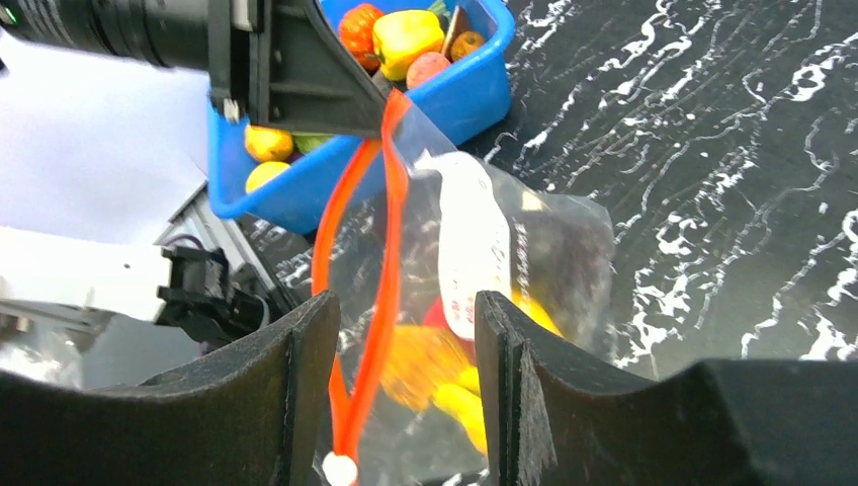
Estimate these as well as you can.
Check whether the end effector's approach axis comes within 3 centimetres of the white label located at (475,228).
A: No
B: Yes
A
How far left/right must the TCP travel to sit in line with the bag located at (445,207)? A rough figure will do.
right: 2 centimetres
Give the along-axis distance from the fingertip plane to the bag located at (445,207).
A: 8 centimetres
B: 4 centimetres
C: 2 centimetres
A
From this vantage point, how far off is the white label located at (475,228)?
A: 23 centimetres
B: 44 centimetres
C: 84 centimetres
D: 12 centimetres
A
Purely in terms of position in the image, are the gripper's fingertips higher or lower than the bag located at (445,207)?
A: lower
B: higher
A
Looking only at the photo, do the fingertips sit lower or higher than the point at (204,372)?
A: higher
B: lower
A
